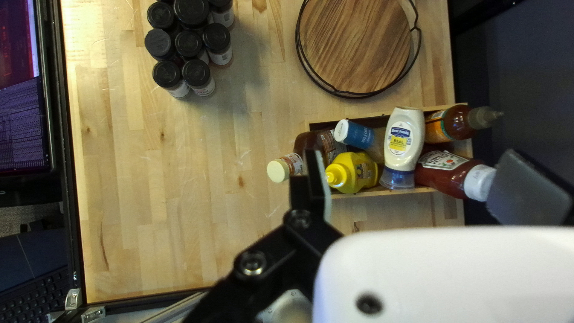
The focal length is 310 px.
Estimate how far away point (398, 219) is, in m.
0.650
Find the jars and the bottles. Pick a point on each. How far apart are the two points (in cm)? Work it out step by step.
Jars: at (222, 56), depth ≈ 54.4 cm
Bottles: at (403, 140), depth ≈ 51.4 cm
Offset across the image ≈ 33.6 cm
Depth offset = 54.4 - 51.4 = 3.0 cm
Straight-line distance = √(offset across the image² + depth offset²) = √(33.6² + 3.0²) = 33.7 cm
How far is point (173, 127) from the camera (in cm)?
60.5
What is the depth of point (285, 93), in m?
0.628
